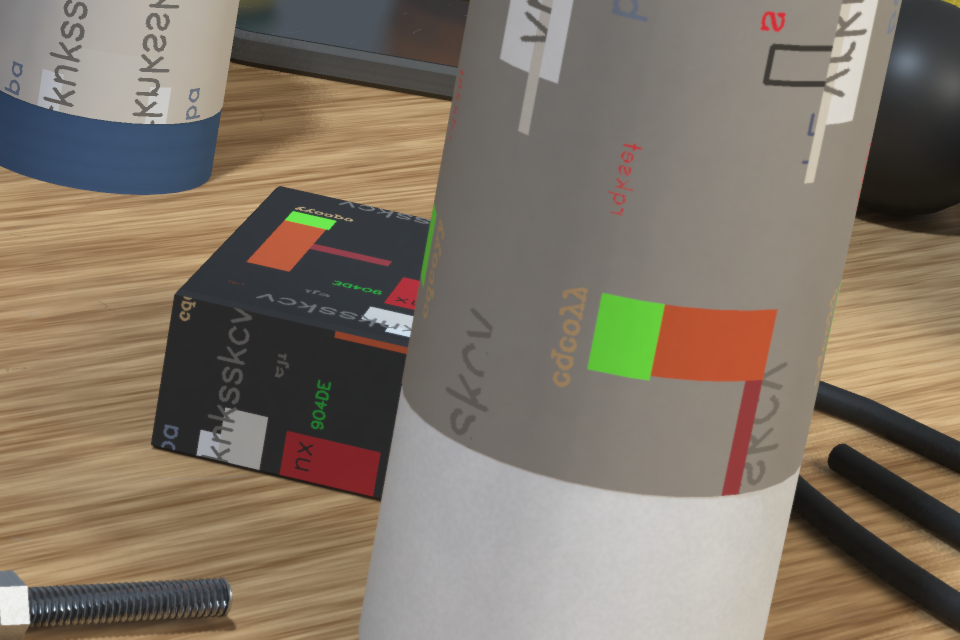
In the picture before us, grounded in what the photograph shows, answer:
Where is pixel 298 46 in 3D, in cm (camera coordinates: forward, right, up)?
(85.6, -4.2, 6.3)

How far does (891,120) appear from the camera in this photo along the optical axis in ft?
2.647

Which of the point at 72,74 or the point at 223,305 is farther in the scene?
the point at 72,74

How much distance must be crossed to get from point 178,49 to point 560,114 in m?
0.245

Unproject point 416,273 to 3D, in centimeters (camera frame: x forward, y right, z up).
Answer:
(63.9, -1.1, 0.8)

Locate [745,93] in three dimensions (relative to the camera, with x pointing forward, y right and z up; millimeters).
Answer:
(505, 36, 31)

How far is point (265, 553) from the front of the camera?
58.3cm

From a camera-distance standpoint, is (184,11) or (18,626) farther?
(184,11)

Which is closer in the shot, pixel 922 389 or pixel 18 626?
pixel 18 626

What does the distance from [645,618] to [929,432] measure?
0.535ft

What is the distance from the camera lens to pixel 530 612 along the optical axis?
0.529 m

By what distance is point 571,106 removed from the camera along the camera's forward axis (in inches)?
20.01

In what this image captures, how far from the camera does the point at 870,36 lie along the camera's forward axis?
514 millimetres

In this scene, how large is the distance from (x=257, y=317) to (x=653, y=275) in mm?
113

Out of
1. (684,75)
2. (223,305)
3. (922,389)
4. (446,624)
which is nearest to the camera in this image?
(684,75)

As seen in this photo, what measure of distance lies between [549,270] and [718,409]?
0.102 ft

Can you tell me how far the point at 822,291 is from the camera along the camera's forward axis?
1.731 ft

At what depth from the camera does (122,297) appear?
68.8 cm

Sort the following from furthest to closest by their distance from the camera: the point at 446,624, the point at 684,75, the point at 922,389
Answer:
the point at 922,389, the point at 446,624, the point at 684,75

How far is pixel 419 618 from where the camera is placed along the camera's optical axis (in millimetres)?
539

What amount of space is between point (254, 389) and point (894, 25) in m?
0.140

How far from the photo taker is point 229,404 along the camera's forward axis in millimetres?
613
